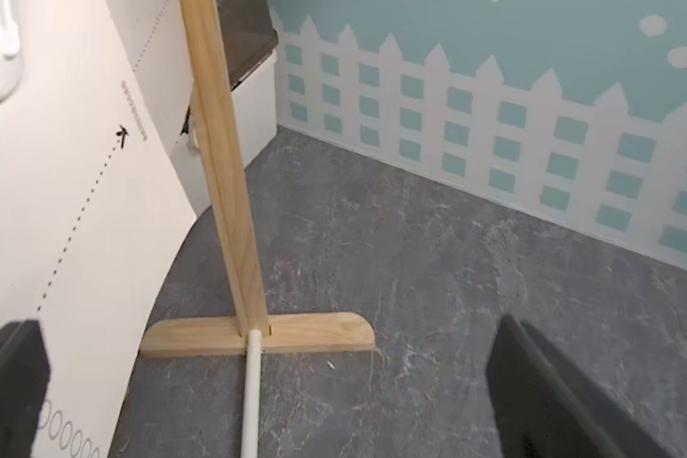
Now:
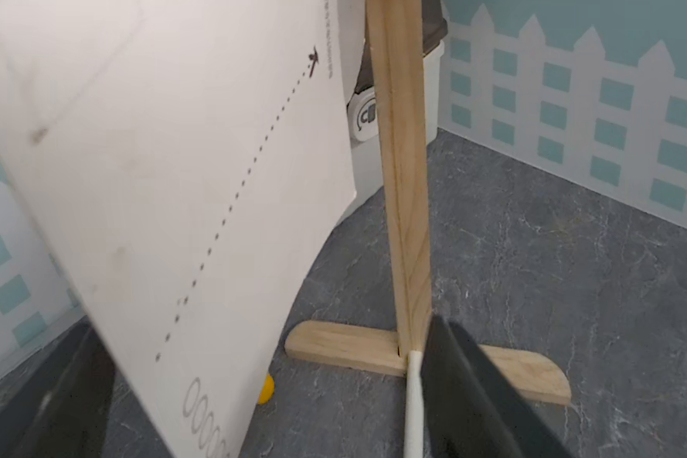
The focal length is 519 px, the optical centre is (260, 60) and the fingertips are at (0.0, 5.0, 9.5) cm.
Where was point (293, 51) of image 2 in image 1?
[97, 137]
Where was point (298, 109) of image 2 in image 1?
[113, 177]
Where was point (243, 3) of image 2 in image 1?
[29, 133]
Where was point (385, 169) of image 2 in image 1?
[206, 184]
